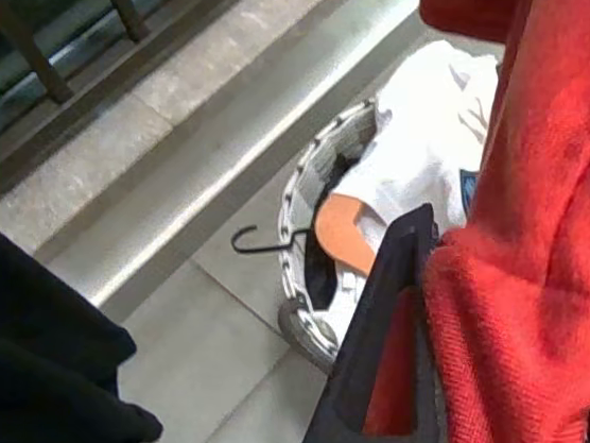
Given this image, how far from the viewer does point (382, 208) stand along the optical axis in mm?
777

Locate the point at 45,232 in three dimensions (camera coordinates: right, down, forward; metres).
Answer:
(-0.303, 0.015, 0.912)

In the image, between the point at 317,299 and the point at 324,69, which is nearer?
the point at 317,299

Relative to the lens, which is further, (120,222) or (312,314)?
(120,222)

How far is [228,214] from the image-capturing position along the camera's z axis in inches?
46.87

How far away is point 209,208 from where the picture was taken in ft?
3.755

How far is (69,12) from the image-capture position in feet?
2.969

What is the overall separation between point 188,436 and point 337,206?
467 mm

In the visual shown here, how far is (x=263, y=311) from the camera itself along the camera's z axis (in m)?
1.112

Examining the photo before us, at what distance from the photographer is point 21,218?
0.923m

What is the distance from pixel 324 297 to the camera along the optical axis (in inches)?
30.60

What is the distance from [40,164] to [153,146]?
0.142 meters

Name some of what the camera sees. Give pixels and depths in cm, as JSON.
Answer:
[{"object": "laundry basket", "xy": [308, 221], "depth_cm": 83.9}]

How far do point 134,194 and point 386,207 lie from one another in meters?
0.393

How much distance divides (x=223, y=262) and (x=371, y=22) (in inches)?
18.59

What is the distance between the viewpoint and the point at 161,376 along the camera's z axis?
3.574 ft

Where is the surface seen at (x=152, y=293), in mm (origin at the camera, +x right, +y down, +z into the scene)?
(-224, 118, 1158)

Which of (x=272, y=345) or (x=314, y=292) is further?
(x=272, y=345)
